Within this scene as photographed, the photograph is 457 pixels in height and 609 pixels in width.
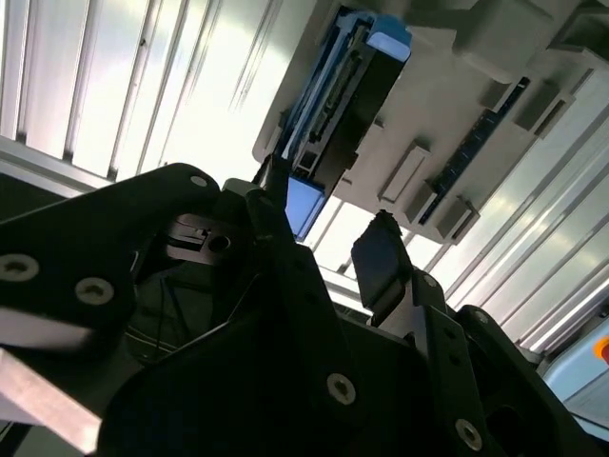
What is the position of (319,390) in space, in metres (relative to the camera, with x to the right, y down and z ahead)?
(0.003, 0.026, 0.060)

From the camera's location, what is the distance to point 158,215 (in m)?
0.086

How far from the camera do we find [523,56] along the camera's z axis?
15.6 centimetres

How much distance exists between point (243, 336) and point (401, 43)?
0.118 metres

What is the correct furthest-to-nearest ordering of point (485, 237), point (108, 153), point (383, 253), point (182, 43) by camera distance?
point (485, 237), point (108, 153), point (182, 43), point (383, 253)

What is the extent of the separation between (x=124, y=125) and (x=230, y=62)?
107 mm

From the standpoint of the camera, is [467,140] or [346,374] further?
[467,140]

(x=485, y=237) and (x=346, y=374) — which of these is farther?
(x=485, y=237)

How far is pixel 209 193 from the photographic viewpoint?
10.2 cm

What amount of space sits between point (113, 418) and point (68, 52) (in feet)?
1.066

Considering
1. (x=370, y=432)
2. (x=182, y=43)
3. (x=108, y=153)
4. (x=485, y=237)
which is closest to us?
(x=370, y=432)

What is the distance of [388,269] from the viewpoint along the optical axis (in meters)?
0.132

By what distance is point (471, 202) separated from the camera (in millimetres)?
343

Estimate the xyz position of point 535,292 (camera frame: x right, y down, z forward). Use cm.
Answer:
(25.1, 7.1, 40.4)

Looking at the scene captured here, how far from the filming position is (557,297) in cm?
40.6

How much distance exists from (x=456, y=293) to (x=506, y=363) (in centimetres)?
32.8

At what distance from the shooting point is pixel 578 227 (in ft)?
1.189

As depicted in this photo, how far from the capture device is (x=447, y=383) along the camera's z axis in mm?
76

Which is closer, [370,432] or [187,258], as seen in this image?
[370,432]

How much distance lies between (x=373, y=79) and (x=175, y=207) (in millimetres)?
101

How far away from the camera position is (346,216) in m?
0.360

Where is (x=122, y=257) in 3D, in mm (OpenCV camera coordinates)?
(-34, 6, 70)

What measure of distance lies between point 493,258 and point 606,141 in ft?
0.458
